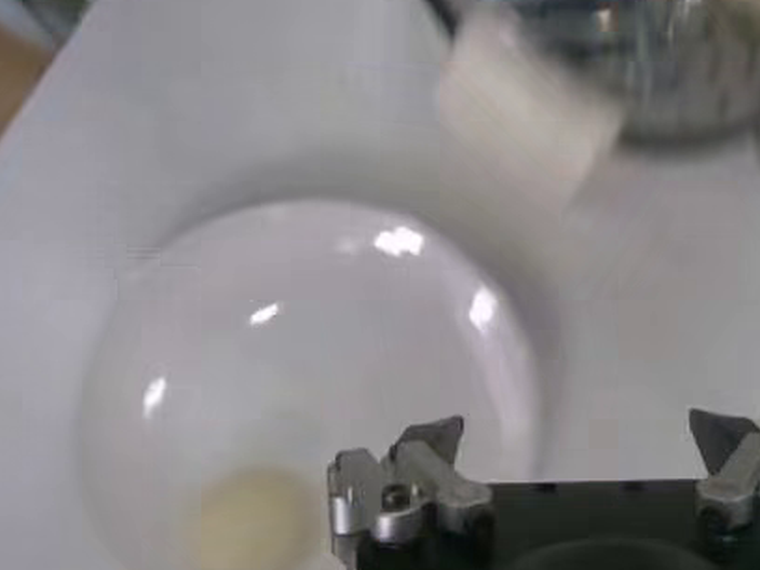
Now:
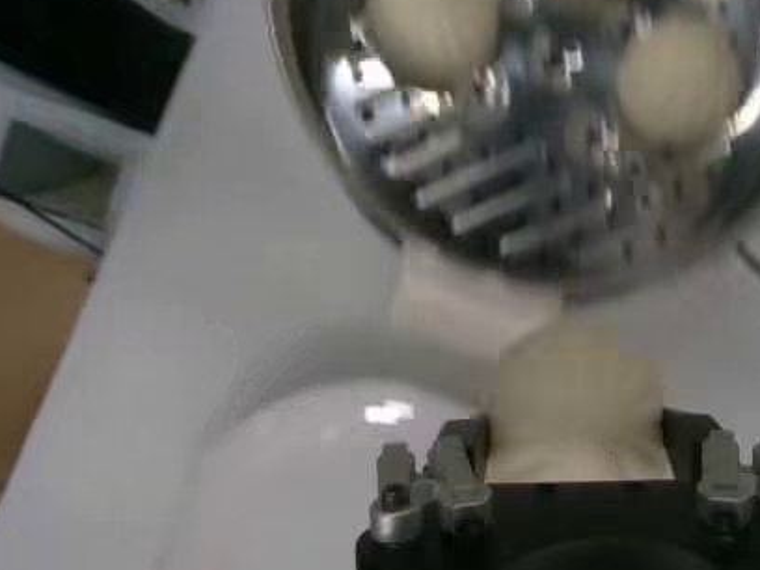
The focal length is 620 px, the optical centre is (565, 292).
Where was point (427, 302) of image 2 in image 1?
[480, 95]
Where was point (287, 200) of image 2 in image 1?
[315, 3]
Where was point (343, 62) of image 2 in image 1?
out of view
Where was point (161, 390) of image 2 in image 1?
[138, 175]
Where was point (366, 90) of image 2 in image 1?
out of view
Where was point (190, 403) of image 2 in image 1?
[169, 197]
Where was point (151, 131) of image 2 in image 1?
out of view
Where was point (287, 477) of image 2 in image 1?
[261, 297]
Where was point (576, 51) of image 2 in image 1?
out of view
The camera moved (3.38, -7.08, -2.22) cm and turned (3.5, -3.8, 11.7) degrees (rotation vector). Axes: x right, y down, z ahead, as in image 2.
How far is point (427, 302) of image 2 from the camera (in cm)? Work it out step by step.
In image 1: (480, 95)
Lens distortion: small
Without the rotation = (480, 95) rotated by (-3.5, 3.8, -11.7) degrees = (489, 154)
Disparity in y = 154 − 302 = -148 px
Pixels from centre = 154 − 292 = -138 px
Depth = (focal length × move down − pixels from centre × move ahead) / disparity = (620 × (-7.08) − (-138) × (-2.22)) / (-148) = (-4389.6 − 306.36) / (-148) = -4695.96 / (-148) = 31.7 cm
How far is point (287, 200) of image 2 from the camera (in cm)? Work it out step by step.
In image 1: (315, 3)
Lens distortion: small
Without the rotation = (315, 3) rotated by (-3.5, 3.8, -11.7) degrees = (320, 104)
Disparity in y = 104 − 200 = -96 px
Pixels from centre = 104 − 292 = -188 px
Depth = (focal length × move down − pixels from centre × move ahead) / disparity = (620 × (-7.08) − (-188) × (-2.22)) / (-96) = (-4389.6 − 417.36) / (-96) = -4806.96 / (-96) = 50.1 cm
